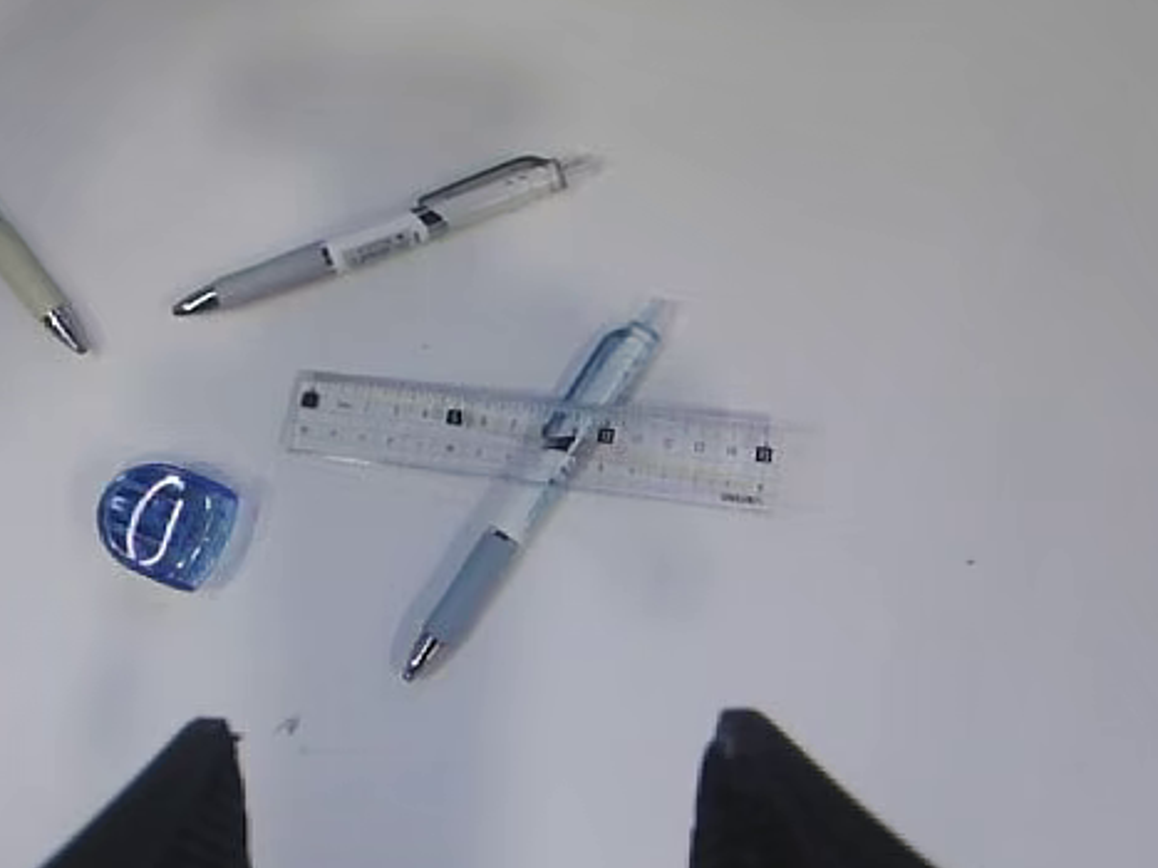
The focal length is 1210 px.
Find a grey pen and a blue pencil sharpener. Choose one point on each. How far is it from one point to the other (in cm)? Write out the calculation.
Grey pen: pixel (368, 236), depth ≈ 40.4 cm
Blue pencil sharpener: pixel (177, 527), depth ≈ 38.5 cm
Gap across the image ≈ 11.2 cm
Depth gap = 40.4 − 38.5 = 1.9 cm
Total distance = √(gap across the image² + depth gap²) = √(11.2² + 1.9²) = 11.4 cm
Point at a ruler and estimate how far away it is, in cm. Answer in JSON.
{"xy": [534, 437], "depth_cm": 39.5}
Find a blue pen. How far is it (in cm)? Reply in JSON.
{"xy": [534, 492], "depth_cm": 39.0}
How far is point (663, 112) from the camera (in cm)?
41.5
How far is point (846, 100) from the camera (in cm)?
41.3
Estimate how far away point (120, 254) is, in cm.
41.7
